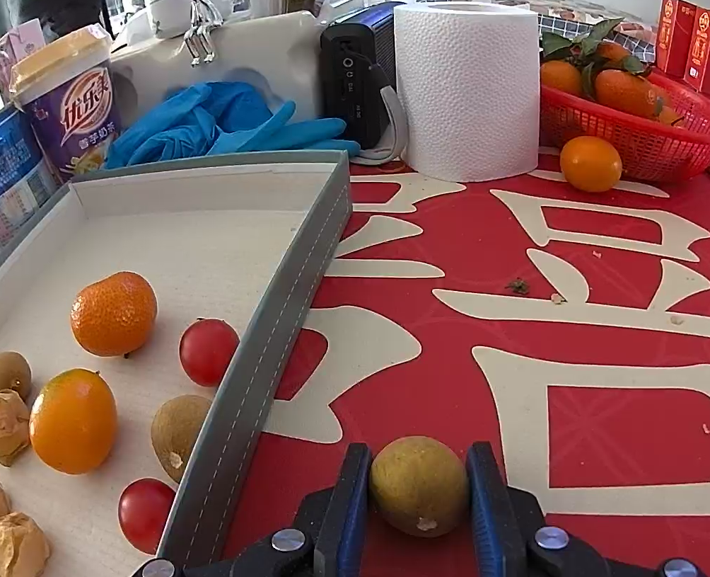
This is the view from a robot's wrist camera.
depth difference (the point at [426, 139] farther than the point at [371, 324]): 65 millimetres
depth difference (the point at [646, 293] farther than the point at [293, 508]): 44 millimetres
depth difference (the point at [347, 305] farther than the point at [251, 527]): 62 millimetres
